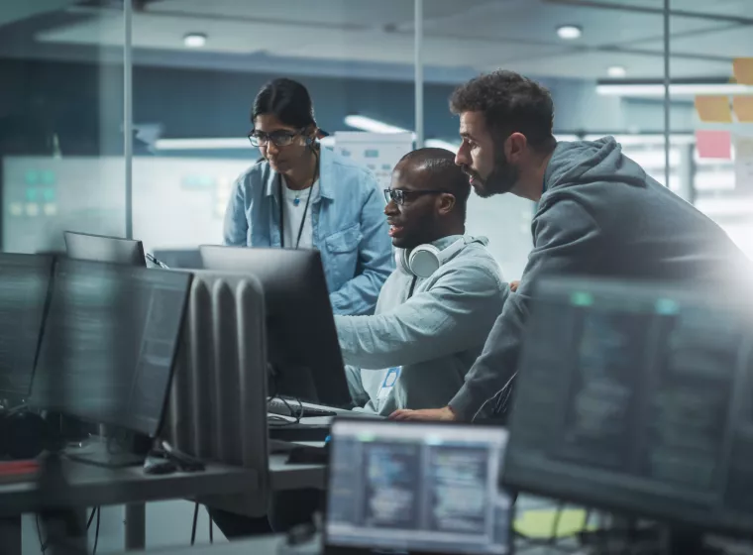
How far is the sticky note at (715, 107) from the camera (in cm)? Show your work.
Edges: (695, 107), (731, 107)
Real span: about 16.3 cm
Span in the image = 731 - 695 = 36 px
Focal length: about 1090 px
Distance from the camera = focal length * real span / span in the image = 1090 * 16.3 / 36 = 493.5 cm
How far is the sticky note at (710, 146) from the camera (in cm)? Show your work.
Edges: (695, 144), (731, 144)
Real span: about 16.0 cm
Span in the image = 731 - 695 = 36 px
Distance from the camera = focal length * real span / span in the image = 1090 * 16.0 / 36 = 484.4 cm
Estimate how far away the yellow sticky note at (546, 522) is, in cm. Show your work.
Edges: (514, 525), (598, 520)
Real span: about 11.5 cm
Span in the image = sqrt((598 - 514)^2 + (525 - 520)^2) = 84 px
Distance from the camera = focal length * real span / span in the image = 1090 * 11.5 / 84 = 149.2 cm
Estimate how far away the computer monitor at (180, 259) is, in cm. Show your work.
Edges: (150, 252), (200, 252)
Real span: about 20.3 cm
Span in the image = 200 - 150 = 50 px
Distance from the camera = focal length * real span / span in the image = 1090 * 20.3 / 50 = 442.5 cm
